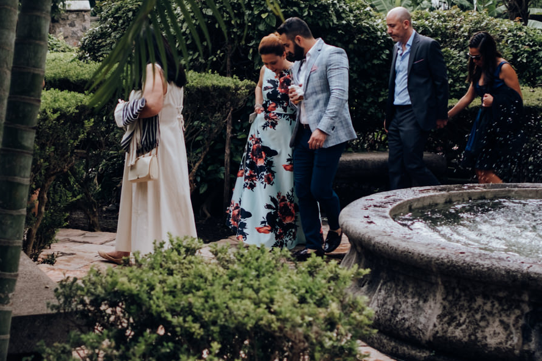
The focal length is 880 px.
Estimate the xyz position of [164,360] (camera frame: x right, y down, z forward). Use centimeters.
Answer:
(-30, 50, 245)

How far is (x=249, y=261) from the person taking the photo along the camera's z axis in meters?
2.77

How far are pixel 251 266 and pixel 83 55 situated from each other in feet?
25.9

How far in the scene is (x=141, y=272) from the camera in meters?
2.60

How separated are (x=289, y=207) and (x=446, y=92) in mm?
1697

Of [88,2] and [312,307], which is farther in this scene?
[88,2]

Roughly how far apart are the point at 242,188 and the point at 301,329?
510 cm

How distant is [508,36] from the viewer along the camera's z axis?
12586 mm

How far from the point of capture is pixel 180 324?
238cm

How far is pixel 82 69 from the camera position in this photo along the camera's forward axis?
29.3 feet

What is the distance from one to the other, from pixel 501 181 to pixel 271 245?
3030 mm

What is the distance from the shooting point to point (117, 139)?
7634 mm

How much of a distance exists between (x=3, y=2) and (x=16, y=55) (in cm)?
22

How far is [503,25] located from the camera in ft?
41.8

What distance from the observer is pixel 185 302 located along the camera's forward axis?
7.88 ft

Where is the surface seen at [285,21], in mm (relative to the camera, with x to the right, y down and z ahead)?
(113, -1262, 6951)

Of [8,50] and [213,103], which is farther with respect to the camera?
[213,103]

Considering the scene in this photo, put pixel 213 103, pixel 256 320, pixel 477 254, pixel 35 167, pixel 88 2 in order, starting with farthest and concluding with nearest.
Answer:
pixel 88 2 > pixel 213 103 > pixel 35 167 > pixel 477 254 > pixel 256 320

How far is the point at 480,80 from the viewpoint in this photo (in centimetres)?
819

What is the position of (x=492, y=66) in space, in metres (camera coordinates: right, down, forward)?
(2.06, -1.07, 8.19)

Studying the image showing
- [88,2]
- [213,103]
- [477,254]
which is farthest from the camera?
[88,2]

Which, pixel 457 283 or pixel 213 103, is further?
pixel 213 103

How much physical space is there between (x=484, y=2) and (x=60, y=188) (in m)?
14.8
